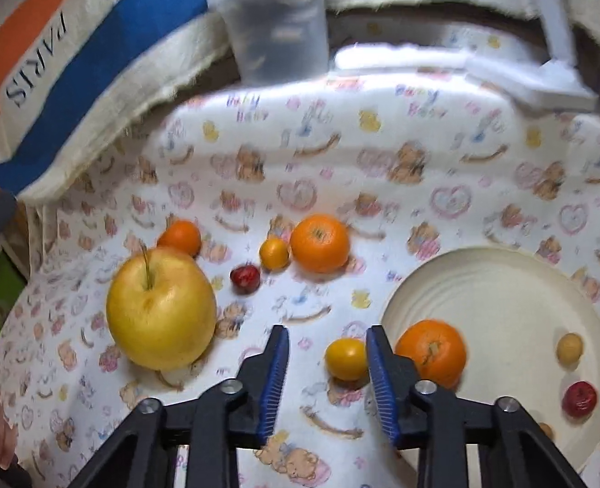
Question: Which has the larger depth value, point 329,465 or point 199,274?
Answer: point 199,274

Question: Camera-to-point 531,113 range (cm)? Roughly is fine.
Answer: ~14 cm

Question: how far is it point 199,274 to point 179,135
Give it in cm. Roughly is fine.
Answer: ~14 cm

Question: More than 50 cm between the camera and point 179,135? Write 1 for yes and 0 for no.
Answer: 0

Question: Would you say point 217,356 sits under 43 cm away from the camera? Write 1 for yes and 0 for no.
Answer: 1

Question: Tell me which of point 117,280 and point 103,252 is more distant from the lens.
Answer: point 103,252

Question: how far away is point 531,113 from point 117,280
Give it in cm. Roughly is fine.
Answer: ~33 cm

Question: Kindly provide the distance between point 329,465 and point 103,252. Give it in cm. Roughly is fine.
Answer: ~38 cm

